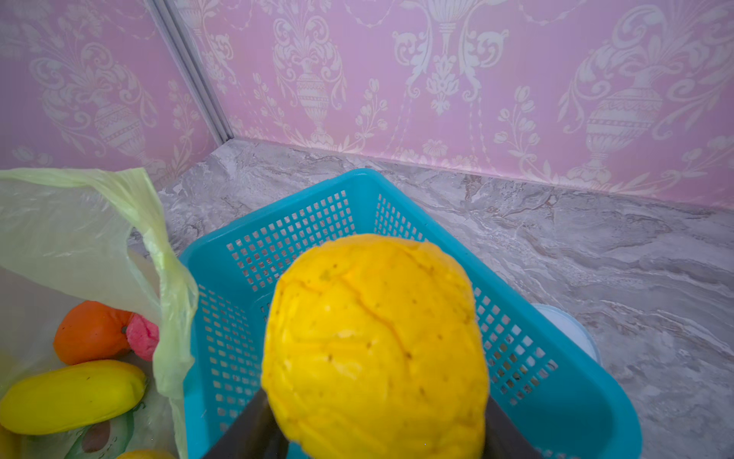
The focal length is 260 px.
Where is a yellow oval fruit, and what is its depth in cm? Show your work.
Pixel: (77, 396)
Endpoints: (64, 368), (79, 426)
Size in the image = √((79 − 64)² + (426 − 368)²) = 60 px
Actual size ≈ 5.7 cm
Depth = focal length × actual size / size in the image = 260 × 5.7 / 60 = 24.7 cm
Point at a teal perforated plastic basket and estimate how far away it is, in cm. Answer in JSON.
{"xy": [562, 399], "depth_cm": 20.1}
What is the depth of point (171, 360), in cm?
17.0
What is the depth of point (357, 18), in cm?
44.4
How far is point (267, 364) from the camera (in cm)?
6.7
